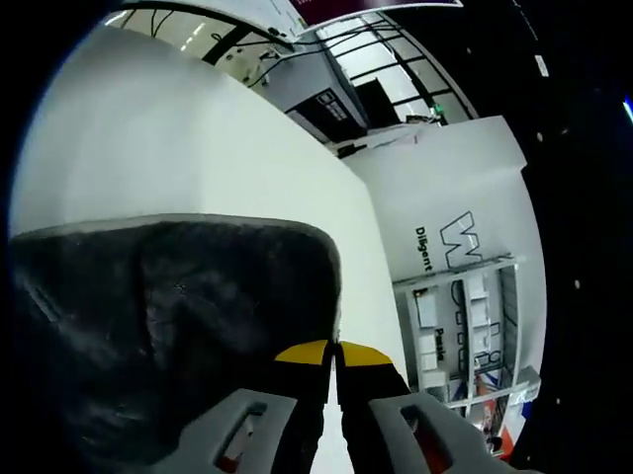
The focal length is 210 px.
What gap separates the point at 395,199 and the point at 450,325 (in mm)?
1736

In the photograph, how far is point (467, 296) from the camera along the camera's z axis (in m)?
1.722

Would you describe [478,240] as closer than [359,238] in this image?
No

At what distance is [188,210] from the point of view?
16.3 centimetres

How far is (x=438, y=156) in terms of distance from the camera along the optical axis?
208.6 centimetres

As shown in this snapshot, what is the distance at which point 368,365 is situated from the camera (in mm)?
78

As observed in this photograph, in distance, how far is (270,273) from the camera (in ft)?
0.493

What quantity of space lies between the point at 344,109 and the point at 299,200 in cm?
196.4

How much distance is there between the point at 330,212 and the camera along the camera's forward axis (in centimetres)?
46.8

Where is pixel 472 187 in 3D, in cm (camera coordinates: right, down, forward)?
(172.1, -71.4, 201.4)

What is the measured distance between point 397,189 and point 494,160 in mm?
1347

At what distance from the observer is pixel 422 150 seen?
2152mm

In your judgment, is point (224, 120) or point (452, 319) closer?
point (224, 120)

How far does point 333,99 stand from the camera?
1.629 metres

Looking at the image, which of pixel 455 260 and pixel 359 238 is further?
pixel 455 260

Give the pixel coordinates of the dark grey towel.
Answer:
(168,326)

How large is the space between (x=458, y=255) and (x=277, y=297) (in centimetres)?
257.8

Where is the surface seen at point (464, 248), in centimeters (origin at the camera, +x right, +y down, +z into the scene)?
(162.9, 2.2, 214.4)
